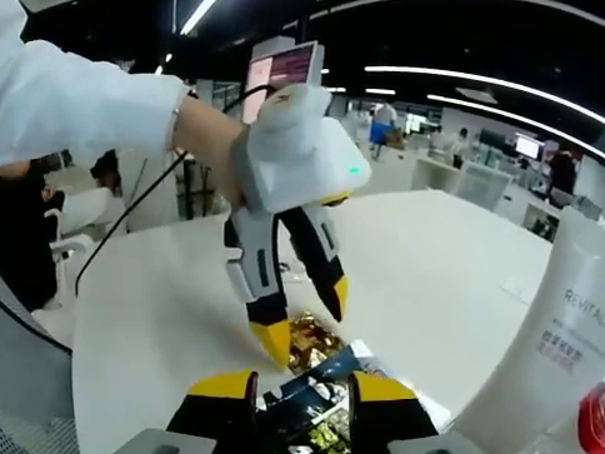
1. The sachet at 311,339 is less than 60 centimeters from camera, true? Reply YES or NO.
YES
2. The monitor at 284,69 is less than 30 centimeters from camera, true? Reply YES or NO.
NO
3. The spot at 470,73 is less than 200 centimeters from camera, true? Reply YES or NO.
NO
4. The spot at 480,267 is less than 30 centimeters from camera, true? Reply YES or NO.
NO
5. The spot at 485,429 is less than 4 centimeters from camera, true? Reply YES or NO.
NO
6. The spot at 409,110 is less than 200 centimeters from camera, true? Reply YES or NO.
NO
